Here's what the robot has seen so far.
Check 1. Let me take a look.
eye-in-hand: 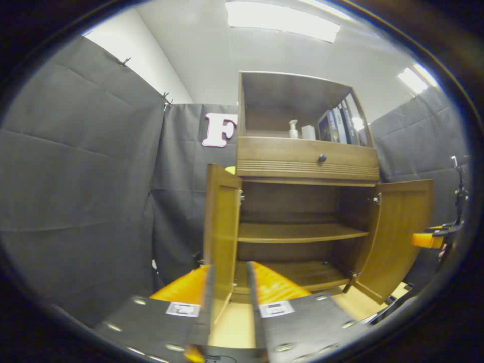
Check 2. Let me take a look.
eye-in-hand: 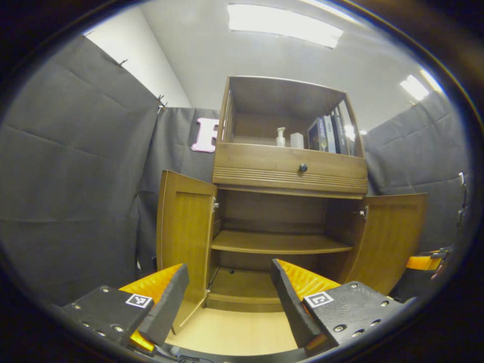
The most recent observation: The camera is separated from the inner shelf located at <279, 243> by 60.7cm.
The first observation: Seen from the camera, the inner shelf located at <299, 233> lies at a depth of 60.6cm.
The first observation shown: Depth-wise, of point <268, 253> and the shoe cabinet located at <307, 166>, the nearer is the shoe cabinet located at <307, 166>.
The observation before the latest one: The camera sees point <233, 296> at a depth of 53.0cm.
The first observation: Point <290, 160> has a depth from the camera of 54.3cm.
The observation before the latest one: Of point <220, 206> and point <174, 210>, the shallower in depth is point <220, 206>.
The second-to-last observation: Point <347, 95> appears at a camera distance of 67.8cm.
